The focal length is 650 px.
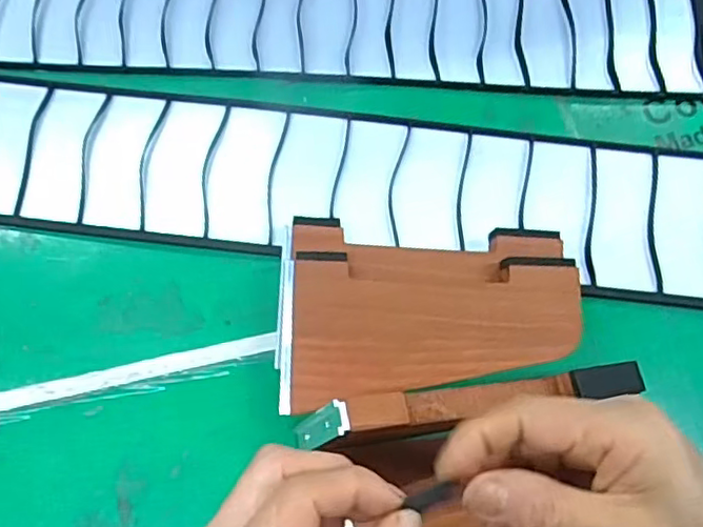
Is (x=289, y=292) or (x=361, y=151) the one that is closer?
(x=289, y=292)

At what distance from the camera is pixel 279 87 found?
0.410 meters

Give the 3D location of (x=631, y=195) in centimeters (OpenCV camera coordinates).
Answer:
(16.5, -4.0, 40.0)

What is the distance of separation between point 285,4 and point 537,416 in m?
0.318

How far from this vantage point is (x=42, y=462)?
32.5cm

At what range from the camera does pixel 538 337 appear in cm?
34.0

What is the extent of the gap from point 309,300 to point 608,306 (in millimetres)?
173

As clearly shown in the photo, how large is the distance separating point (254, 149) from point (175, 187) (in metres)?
0.052

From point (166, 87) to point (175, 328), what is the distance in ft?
0.508

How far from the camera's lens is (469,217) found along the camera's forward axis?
0.388 metres

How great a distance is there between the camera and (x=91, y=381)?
342 mm

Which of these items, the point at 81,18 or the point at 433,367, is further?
the point at 81,18

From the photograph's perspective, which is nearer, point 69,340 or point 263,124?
point 69,340

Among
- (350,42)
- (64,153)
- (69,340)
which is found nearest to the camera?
(69,340)

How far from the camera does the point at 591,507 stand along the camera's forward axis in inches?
8.46

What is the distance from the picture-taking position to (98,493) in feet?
1.061

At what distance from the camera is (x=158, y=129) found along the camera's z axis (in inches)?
15.54

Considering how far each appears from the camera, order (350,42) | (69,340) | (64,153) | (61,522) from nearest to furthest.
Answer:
(61,522) → (69,340) → (64,153) → (350,42)

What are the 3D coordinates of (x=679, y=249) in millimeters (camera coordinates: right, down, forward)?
(188, -7, 390)

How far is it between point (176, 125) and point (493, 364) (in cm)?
23.3

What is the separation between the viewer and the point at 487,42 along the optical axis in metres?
0.433

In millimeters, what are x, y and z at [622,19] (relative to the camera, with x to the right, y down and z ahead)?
(175, -158, 444)

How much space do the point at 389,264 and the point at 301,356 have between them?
70mm
